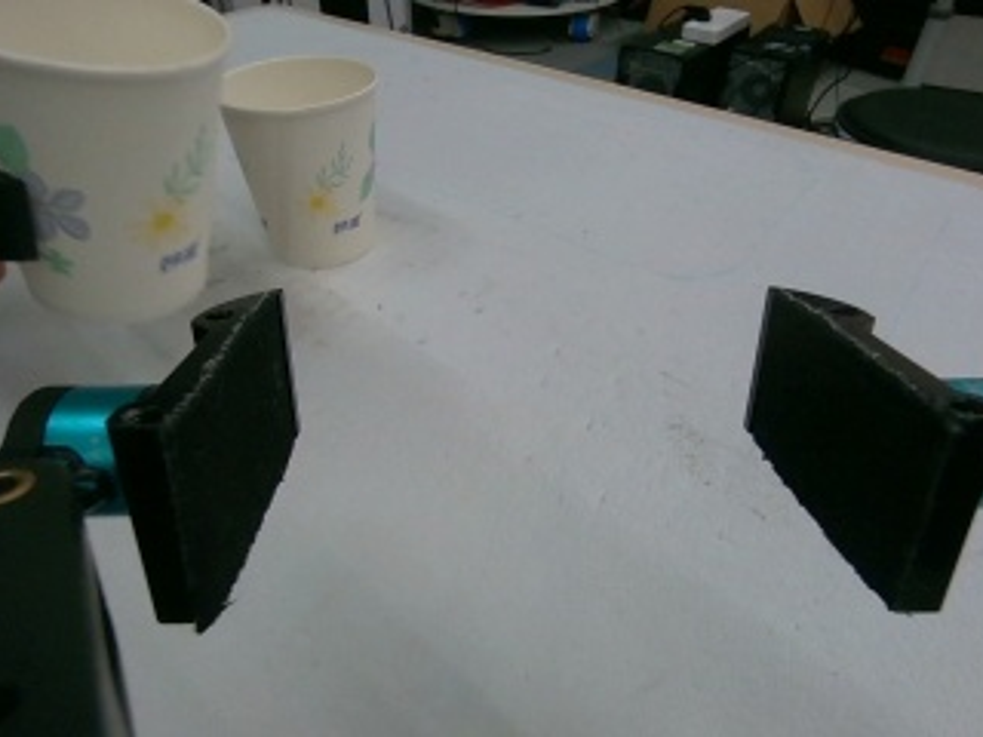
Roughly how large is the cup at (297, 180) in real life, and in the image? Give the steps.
Real span ≈ 10.0 cm
Edge pixels: (296, 265), (300, 56)
Span in the image = sqrt((300 - 296)^2 + (265 - 56)^2) = 209 px
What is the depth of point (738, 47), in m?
1.596
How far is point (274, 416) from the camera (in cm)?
9.9
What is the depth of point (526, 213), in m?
0.362
